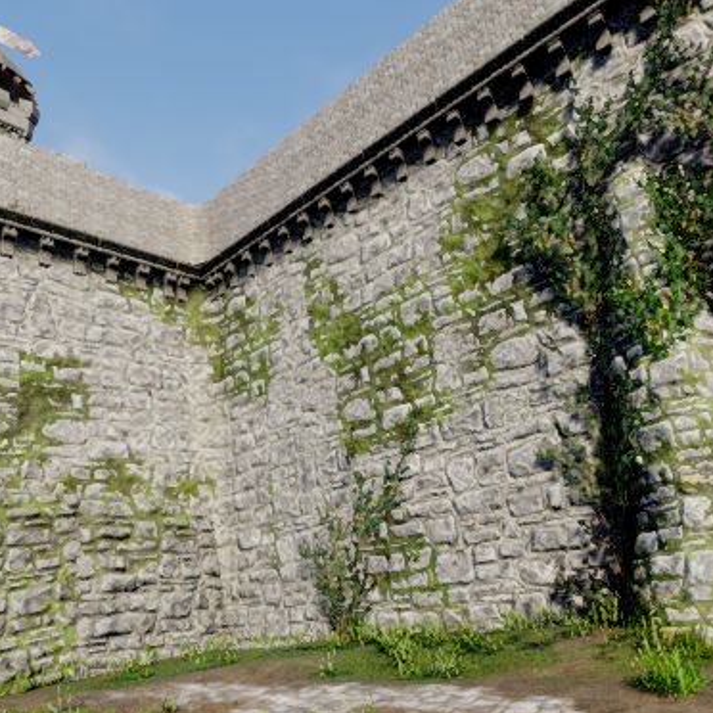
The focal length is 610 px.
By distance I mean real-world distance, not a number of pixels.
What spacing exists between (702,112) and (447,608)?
11752 millimetres

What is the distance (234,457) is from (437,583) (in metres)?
9.15

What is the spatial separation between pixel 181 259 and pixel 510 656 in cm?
1787

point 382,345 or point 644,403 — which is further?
point 382,345

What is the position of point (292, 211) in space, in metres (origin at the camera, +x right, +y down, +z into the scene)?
(-1.95, -4.59, 20.20)

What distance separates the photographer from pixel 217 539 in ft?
67.3

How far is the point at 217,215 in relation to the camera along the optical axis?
23.3 meters

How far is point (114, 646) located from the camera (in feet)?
54.5

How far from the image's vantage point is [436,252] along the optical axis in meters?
16.0

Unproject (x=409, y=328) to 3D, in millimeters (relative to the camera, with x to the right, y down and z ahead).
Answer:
(1457, -714, 16253)

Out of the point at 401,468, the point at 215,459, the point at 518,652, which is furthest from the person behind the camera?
the point at 215,459

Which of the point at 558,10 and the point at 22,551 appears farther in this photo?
the point at 22,551

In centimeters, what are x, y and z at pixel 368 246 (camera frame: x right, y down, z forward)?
(44, -315, 1792)

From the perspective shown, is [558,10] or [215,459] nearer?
[558,10]

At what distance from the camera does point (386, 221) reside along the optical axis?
17585 mm

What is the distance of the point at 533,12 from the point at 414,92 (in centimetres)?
367

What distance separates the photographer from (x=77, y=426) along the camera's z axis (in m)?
19.1

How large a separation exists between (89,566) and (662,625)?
14.7 metres

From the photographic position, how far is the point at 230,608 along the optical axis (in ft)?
64.4

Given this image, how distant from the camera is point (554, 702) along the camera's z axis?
737cm

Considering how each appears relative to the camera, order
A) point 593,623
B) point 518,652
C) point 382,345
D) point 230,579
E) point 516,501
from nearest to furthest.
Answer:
point 518,652 → point 593,623 → point 516,501 → point 382,345 → point 230,579

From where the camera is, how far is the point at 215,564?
20059mm

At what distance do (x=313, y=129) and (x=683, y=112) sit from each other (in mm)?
11592
